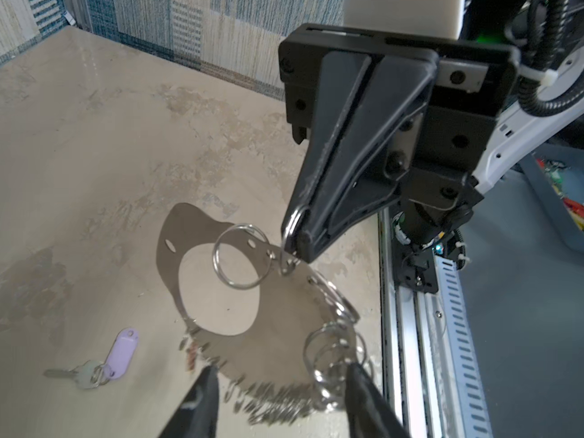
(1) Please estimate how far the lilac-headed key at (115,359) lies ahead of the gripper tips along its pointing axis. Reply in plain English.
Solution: Ignoring sideways offset, the lilac-headed key at (115,359) is ahead of the fingertips along the approach axis by 15.2 centimetres.
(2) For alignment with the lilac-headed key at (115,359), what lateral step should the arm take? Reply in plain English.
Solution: To be in line with the lilac-headed key at (115,359), the fingertips should slide 17.7 centimetres left.
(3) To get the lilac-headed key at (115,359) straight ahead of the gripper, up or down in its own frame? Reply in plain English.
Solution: In the gripper frame, pointing straight at the lilac-headed key at (115,359) requires the gripper to move down.
